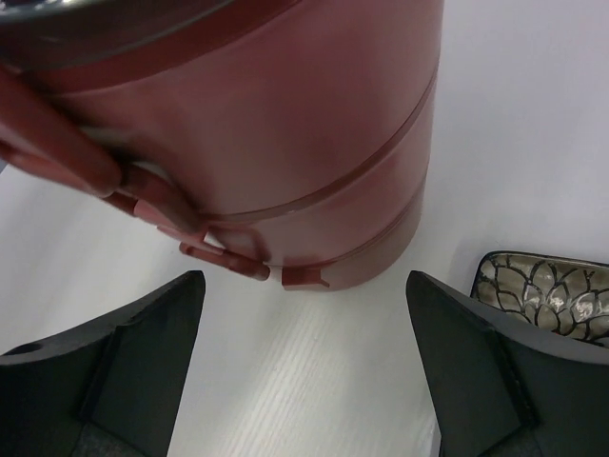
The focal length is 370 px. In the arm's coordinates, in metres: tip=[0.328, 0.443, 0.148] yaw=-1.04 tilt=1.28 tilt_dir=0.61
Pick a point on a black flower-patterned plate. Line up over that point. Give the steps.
Black flower-patterned plate: at (557, 294)
Going straight down, the gripper lands at: (355, 328)
Error right in the image ≈ 0.128 m
Error up in the image ≈ 0.012 m
Image right, in the arm's axes = (cos(yaw), sin(yaw)) = (cos(-1.04), sin(-1.04)) = (0.506, -0.862)
Image up, in the arm's axes = (-sin(yaw), cos(yaw)) = (0.862, 0.506)
Move = error right × image right + error up × image up = 0.128 × (0.506, -0.862) + 0.012 × (0.862, 0.506) = (0.075, -0.104) m
New position = tip + move = (0.328, 0.443) + (0.075, -0.104) = (0.403, 0.339) m
Distance to move = √(0.075² + (-0.104)²) = 0.128 m
Lined up to begin with (within 0.02 m)? 0.128 ≥ 0.02, so no
